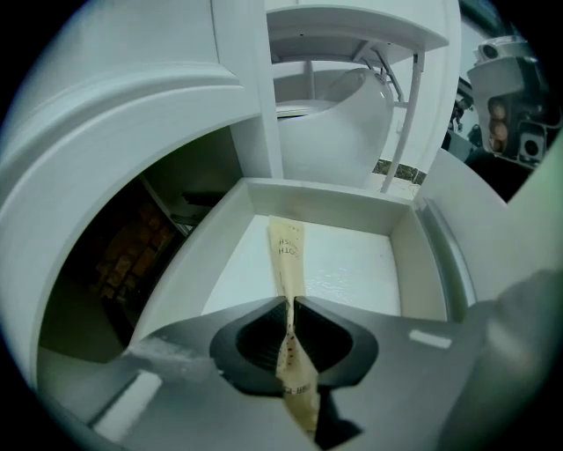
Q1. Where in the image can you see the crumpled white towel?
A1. I can't find the crumpled white towel in this picture.

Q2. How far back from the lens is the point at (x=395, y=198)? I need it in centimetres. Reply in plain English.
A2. Looks like 13 cm.

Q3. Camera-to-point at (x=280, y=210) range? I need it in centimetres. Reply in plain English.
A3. That's 19 cm.

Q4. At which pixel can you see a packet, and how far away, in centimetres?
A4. (x=289, y=260), 14 cm

